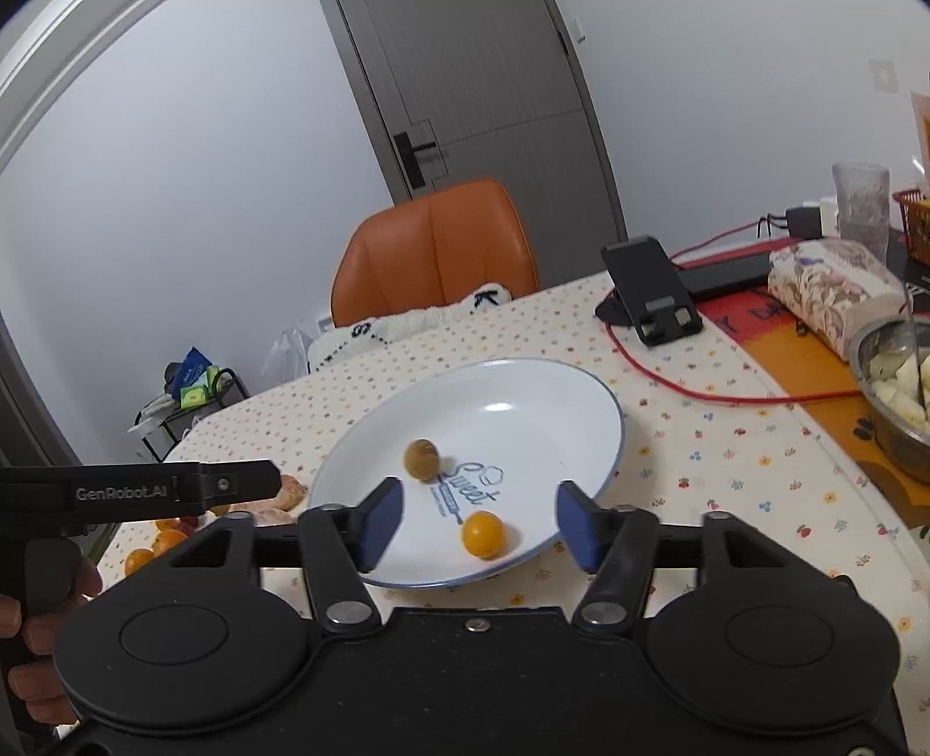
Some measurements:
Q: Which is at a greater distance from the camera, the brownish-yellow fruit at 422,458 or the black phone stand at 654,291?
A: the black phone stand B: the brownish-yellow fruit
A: A
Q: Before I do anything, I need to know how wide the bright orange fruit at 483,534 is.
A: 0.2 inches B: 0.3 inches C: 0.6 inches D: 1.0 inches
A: D
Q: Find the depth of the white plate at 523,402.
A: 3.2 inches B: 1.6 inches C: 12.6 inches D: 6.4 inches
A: C
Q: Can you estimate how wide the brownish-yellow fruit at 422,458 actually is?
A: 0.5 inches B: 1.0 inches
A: B
